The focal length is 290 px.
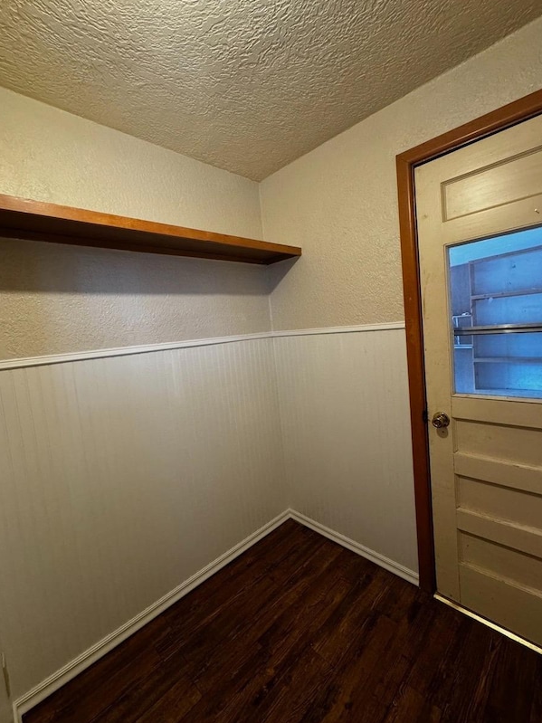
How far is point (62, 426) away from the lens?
1.24 metres

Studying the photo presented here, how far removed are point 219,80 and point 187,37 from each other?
0.63ft

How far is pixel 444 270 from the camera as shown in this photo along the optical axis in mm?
1296

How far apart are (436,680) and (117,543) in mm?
1440

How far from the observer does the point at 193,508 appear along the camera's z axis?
167 cm

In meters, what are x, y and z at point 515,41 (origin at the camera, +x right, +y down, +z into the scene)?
(0.90, -1.18, 1.05)

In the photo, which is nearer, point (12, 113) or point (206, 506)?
point (12, 113)

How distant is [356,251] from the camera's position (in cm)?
158

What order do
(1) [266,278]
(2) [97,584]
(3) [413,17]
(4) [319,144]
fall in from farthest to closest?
(1) [266,278]
(4) [319,144]
(2) [97,584]
(3) [413,17]

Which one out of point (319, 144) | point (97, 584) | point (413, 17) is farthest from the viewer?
point (319, 144)

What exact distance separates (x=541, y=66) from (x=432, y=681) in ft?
7.61

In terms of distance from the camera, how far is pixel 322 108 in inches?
53.0

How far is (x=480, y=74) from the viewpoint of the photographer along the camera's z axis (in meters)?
1.13

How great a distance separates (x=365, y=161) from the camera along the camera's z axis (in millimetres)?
1473

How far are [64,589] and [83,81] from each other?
6.77 ft

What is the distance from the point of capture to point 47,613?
122 centimetres

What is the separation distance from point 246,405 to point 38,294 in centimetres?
123

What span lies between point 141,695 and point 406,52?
108 inches

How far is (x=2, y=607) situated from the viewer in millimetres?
1117

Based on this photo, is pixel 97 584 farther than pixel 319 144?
No

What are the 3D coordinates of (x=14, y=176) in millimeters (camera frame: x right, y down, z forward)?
(-1022, -737, 1118)

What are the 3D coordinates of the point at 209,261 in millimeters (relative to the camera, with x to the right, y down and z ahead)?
(-371, -604, 1729)

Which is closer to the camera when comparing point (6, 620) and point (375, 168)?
point (6, 620)
